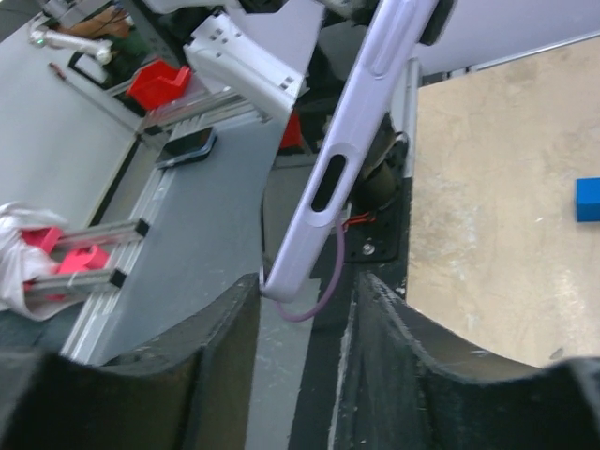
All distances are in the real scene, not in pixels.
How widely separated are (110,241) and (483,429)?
2.823 feet

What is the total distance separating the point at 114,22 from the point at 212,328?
1558 mm

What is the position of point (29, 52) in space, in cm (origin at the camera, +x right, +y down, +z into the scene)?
(-160.9, -102.3, 246.3)

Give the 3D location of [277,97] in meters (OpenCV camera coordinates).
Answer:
(-0.025, -0.141, 0.454)

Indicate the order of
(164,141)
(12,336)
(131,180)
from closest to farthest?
(12,336) → (164,141) → (131,180)

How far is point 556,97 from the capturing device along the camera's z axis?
509mm

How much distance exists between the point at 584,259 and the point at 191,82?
1.114 m

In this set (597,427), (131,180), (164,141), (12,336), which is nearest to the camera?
(597,427)

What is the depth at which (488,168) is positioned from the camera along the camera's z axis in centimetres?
49.6

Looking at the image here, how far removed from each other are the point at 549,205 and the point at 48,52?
118.23 inches

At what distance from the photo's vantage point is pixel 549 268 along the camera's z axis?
1.286 feet

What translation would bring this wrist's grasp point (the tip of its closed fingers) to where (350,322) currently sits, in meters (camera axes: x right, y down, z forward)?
(0.054, 0.082, 0.312)

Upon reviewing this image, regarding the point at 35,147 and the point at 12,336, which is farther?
the point at 35,147

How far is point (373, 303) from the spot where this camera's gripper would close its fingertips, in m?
0.044

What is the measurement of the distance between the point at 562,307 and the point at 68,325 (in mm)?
865

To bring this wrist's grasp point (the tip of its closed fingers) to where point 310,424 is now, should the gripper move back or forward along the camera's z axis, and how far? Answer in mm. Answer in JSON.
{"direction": "forward", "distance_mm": 267}

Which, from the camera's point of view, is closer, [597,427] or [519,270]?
[597,427]

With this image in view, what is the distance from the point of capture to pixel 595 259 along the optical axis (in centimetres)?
37.6

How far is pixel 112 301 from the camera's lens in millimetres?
708

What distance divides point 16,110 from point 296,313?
2578 mm

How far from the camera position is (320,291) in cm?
50.6

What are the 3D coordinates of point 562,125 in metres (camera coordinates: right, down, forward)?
(0.317, -0.121, 0.480)

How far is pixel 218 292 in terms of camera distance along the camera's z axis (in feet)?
1.950

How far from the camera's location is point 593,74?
500mm

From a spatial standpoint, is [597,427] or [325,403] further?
[325,403]

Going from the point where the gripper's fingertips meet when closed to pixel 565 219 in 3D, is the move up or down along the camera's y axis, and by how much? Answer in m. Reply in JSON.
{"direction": "up", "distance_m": 0.034}

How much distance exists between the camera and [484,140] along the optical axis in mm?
526
